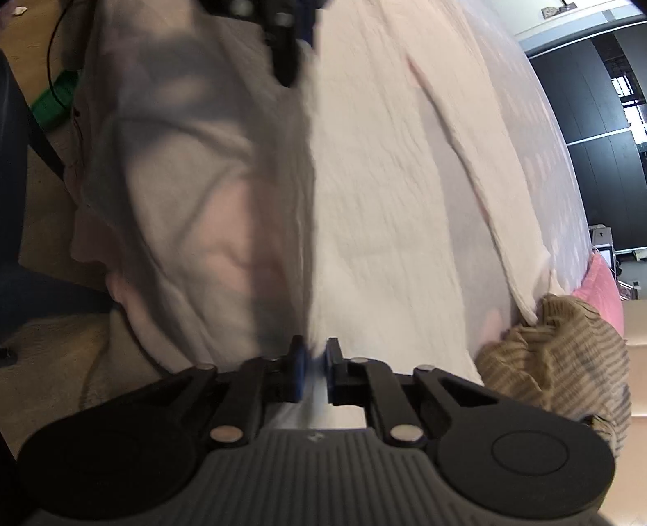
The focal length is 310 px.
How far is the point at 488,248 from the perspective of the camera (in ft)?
1.057

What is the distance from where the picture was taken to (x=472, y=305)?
0.285 metres

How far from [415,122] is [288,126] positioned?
164 mm

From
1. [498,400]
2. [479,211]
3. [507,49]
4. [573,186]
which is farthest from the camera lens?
[573,186]

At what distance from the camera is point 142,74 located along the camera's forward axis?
0.137 metres

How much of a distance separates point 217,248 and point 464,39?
645 millimetres

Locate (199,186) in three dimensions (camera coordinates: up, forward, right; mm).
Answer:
(41, 153, -67)

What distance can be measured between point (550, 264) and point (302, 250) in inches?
23.29

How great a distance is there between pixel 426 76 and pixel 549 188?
0.562 meters

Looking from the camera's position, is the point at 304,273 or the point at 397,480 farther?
the point at 304,273

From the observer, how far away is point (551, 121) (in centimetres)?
98.7

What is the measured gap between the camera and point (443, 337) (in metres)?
0.242

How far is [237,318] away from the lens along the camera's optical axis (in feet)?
0.518

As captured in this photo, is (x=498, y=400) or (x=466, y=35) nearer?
(x=498, y=400)

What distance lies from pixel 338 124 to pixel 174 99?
0.115 m

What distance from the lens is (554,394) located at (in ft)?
0.753

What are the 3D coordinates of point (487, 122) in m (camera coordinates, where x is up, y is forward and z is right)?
(0.222, 0.401, 0.259)

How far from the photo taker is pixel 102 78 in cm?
13.5

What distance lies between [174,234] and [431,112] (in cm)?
28.9

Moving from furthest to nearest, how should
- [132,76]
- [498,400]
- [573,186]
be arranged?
[573,186] → [132,76] → [498,400]

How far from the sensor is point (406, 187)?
0.788 feet

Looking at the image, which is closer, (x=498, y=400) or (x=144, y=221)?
(x=498, y=400)

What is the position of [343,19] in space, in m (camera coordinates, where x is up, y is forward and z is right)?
(0.244, 0.237, 0.021)
